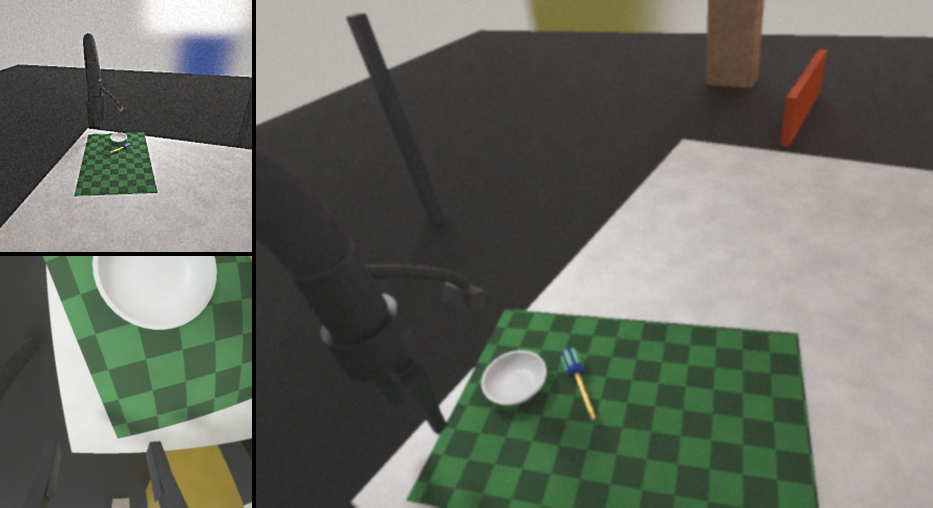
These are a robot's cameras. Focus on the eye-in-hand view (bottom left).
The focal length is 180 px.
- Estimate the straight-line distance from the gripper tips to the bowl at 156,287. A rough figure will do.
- 5 in
